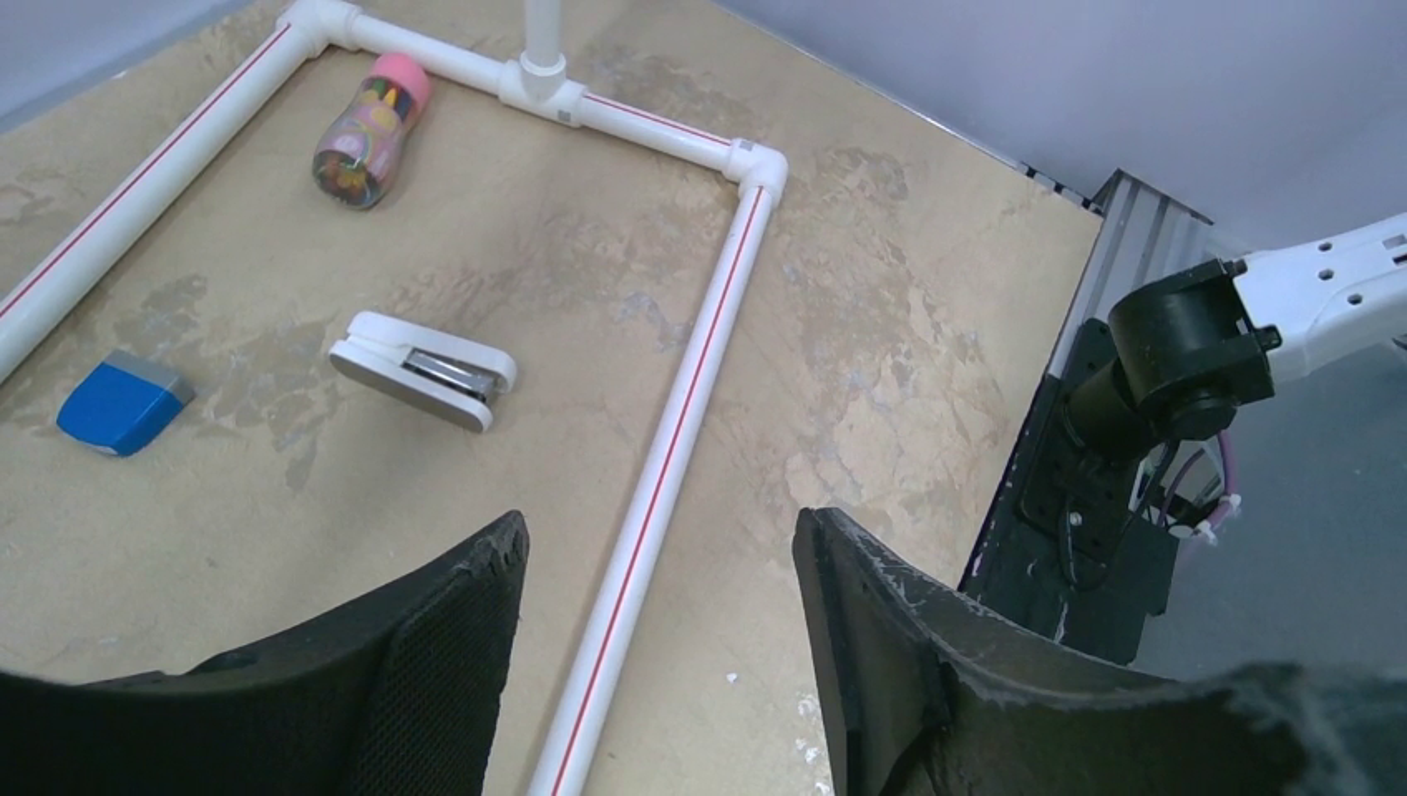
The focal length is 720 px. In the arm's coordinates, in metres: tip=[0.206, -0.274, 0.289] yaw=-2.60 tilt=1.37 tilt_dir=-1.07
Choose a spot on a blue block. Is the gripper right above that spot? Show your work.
Blue block: at (125, 407)
Going straight down, the gripper lands at: (615, 709)
Offset right in the image ≈ -0.277 m
Offset up in the image ≈ 0.142 m
Image right, in the arm's axes = (cos(yaw), sin(yaw)) = (cos(-2.60), sin(-2.60)) = (-0.857, -0.516)
Image up, in the arm's axes = (-sin(yaw), cos(yaw)) = (0.516, -0.857)
Move = offset right · image right + offset up · image up = -0.277 · (-0.857, -0.516) + 0.142 · (0.516, -0.857) = (0.311, 0.021) m
Target = tip + move = (0.206, -0.274) + (0.311, 0.021) = (0.517, -0.253) m
Distance to move = √(0.311² + 0.021²) = 0.312 m
Lined up (within 0.02 m)? 0.312 ≥ 0.02, so no
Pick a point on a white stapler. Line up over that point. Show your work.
White stapler: at (422, 368)
Going straight down, the gripper lands at: (615, 709)
Offset right in the image ≈ -0.127 m
Offset up in the image ≈ 0.180 m
Image right, in the arm's axes = (cos(yaw), sin(yaw)) = (cos(-2.60), sin(-2.60)) = (-0.857, -0.516)
Image up, in the arm's axes = (-sin(yaw), cos(yaw)) = (0.516, -0.857)
Move = offset right · image right + offset up · image up = -0.127 · (-0.857, -0.516) + 0.180 · (0.516, -0.857) = (0.202, -0.089) m
Target = tip + move = (0.206, -0.274) + (0.202, -0.089) = (0.408, -0.363) m
Distance to move = √(0.202² + (-0.089)²) = 0.221 m
Lined up before the move (within 0.02 m)? 0.221 ≥ 0.02, so no
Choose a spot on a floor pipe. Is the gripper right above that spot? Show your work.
Floor pipe: at (672, 448)
Going straight down, the gripper lands at: (615, 709)
Offset right in the image ≈ 0.025 m
Offset up in the image ≈ 0.147 m
Image right, in the arm's axes = (cos(yaw), sin(yaw)) = (cos(-2.60), sin(-2.60)) = (-0.857, -0.516)
Image up, in the arm's axes = (-sin(yaw), cos(yaw)) = (0.516, -0.857)
Move = offset right · image right + offset up · image up = 0.025 · (-0.857, -0.516) + 0.147 · (0.516, -0.857) = (0.054, -0.139) m
Target = tip + move = (0.206, -0.274) + (0.054, -0.139) = (0.260, -0.413) m
Distance to move = √(0.054² + (-0.139)²) = 0.149 m
Lined up (within 0.02 m)? 0.149 ≥ 0.02, so no
